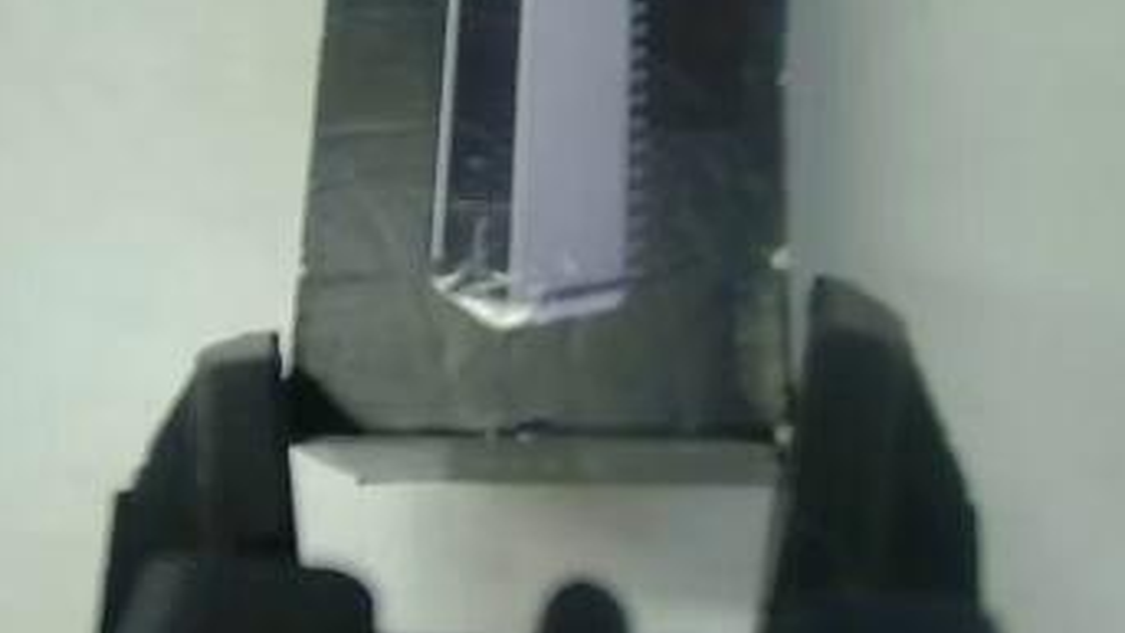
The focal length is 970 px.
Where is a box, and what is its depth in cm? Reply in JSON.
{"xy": [546, 267], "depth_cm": 10.3}
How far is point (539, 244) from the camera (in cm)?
10.4
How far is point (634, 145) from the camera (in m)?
0.105
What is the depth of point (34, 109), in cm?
18.2
